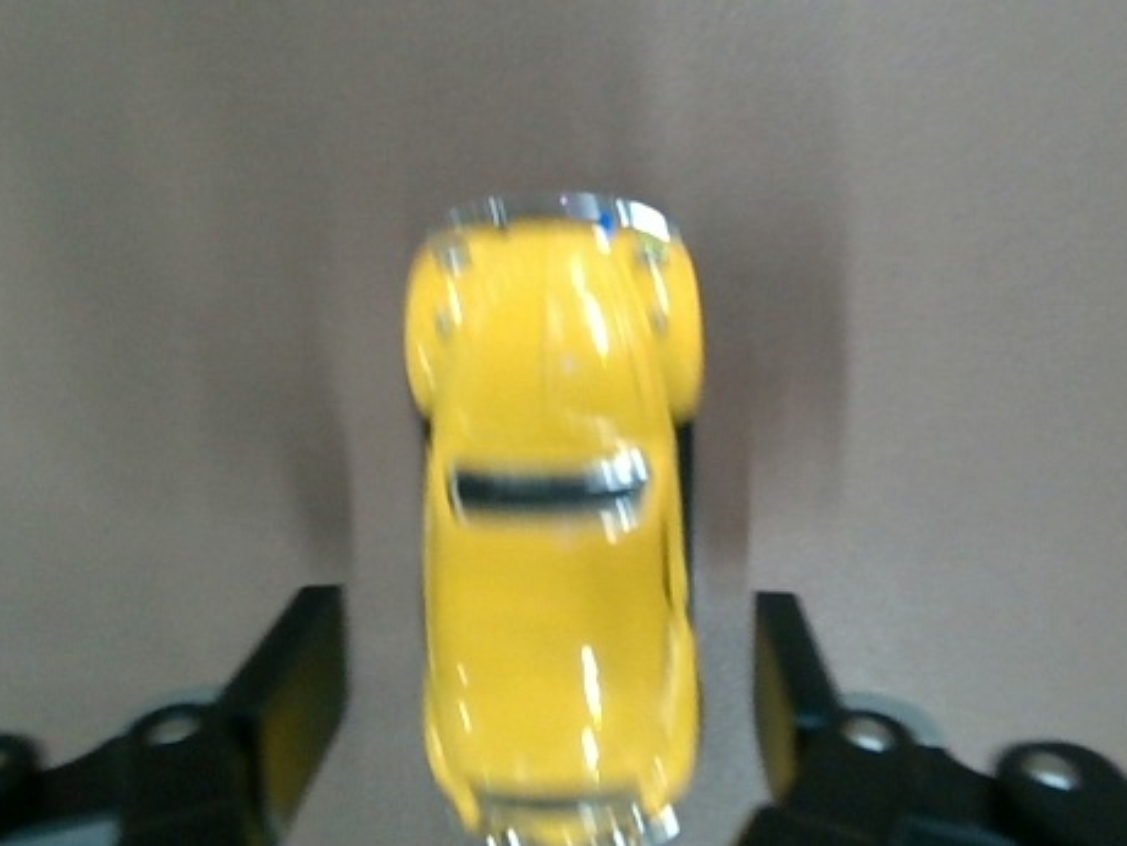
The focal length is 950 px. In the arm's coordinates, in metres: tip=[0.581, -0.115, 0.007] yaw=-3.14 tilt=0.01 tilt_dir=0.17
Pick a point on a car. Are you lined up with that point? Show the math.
Car: pixel (556, 553)
Spot straight below the gripper: (555, 631)
Gap right in the image: about 0.003 m
Gap up in the image: about 0.028 m
Image right, in the arm's axes = (cos(yaw), sin(yaw)) = (cos(-3.14), sin(-3.14)) = (-1.000, -0.002)
Image up, in the arm's axes = (-sin(yaw), cos(yaw)) = (0.002, -1.000)
Move = gap right * image right + gap up * image up = 0.003 * (-1.000, -0.002) + 0.028 * (0.002, -1.000) = (-0.003, -0.028) m
New position = tip + move = (0.581, -0.115) + (-0.003, -0.028) = (0.578, -0.143) m
Distance to move = sqrt((-0.003)^2 + (-0.028)^2) = 0.028 m
Lined up (within 0.02 m)? 0.028 >= 0.02, so no
